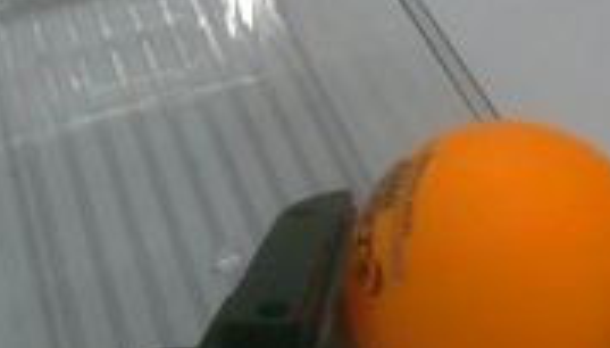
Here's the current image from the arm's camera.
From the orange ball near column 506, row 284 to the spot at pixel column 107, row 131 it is 18.0 centimeters.
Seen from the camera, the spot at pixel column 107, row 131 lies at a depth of 23.2 centimeters.
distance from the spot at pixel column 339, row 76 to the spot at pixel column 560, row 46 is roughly 7.9 centimeters
